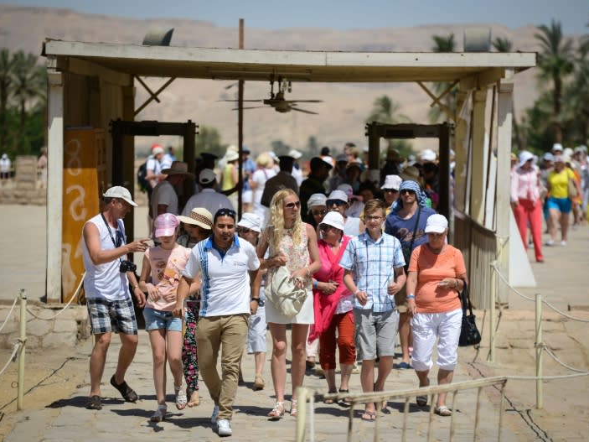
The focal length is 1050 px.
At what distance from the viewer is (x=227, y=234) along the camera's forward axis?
7.47 m

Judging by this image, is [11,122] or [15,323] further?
[11,122]

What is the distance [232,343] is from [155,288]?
0.80 meters

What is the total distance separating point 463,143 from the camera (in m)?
15.0

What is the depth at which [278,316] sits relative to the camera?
7992 millimetres

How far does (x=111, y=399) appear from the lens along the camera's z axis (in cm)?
860

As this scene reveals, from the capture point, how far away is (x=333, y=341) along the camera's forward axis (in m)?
8.44

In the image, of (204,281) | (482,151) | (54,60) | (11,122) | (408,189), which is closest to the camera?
(204,281)

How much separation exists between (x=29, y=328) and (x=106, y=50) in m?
2.96

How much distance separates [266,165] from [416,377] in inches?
424

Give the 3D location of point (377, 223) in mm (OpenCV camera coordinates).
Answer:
(638, 19, 8087)

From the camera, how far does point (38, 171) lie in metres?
38.5

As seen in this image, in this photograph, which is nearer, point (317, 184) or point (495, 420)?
point (495, 420)

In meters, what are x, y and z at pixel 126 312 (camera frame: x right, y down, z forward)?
(-1.30, 0.71, 8.14)

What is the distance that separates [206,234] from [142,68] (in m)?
6.35

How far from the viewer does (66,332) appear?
10730 millimetres

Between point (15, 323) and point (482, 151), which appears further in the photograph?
point (482, 151)

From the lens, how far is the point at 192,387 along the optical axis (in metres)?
8.34

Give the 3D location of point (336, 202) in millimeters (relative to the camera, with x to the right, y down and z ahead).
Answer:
(390, -172, 9790)

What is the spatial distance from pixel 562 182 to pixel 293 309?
509 inches

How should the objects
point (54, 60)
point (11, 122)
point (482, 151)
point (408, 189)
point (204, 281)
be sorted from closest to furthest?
1. point (204, 281)
2. point (408, 189)
3. point (54, 60)
4. point (482, 151)
5. point (11, 122)

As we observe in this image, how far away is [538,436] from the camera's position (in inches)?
307

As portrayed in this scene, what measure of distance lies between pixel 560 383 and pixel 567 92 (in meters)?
60.4
